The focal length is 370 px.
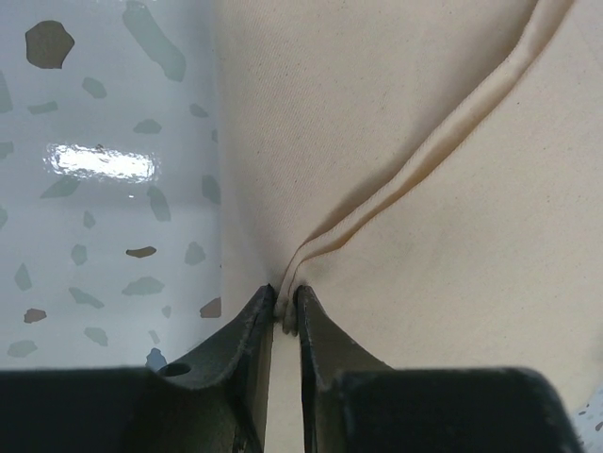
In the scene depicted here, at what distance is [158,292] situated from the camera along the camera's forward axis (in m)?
0.20

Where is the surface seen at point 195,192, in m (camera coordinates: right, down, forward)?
(-0.055, -0.018, 0.179)

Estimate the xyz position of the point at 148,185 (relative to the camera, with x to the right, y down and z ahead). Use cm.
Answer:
(-7.5, -2.1, 17.2)

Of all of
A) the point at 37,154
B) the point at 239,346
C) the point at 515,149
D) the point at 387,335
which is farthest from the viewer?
the point at 387,335

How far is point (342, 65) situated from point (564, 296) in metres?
0.19

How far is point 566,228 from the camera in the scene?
20.3 cm

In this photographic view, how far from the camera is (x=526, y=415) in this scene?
0.03 metres

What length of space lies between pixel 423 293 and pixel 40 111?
20.0 cm

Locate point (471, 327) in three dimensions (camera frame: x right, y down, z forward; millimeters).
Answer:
(98, 58, 217)

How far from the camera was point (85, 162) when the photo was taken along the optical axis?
0.527ft

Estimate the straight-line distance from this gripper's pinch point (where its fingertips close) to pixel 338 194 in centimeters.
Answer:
5.3

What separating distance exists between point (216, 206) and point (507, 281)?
167 millimetres

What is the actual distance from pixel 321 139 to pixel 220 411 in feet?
0.44

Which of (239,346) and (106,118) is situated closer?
(239,346)

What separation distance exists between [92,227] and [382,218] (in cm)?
14.0

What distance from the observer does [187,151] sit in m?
0.17

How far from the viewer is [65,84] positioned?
0.14m

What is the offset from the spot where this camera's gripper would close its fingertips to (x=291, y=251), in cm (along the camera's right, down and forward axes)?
(0.1, -1.4, 2.0)

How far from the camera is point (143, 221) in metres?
0.18

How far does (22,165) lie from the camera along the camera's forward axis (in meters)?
0.15

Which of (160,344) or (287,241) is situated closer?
(287,241)

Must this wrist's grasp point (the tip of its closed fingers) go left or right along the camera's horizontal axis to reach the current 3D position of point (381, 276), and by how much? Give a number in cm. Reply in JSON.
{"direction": "right", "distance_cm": 4.7}

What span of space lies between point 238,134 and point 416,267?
0.11 meters

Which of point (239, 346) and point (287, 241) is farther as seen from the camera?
point (287, 241)

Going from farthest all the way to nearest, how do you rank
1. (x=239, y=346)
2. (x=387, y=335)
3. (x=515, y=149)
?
(x=387, y=335)
(x=515, y=149)
(x=239, y=346)

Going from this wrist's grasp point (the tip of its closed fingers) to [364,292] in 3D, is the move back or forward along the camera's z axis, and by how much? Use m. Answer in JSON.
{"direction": "forward", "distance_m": 0.047}

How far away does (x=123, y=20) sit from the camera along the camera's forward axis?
0.14m
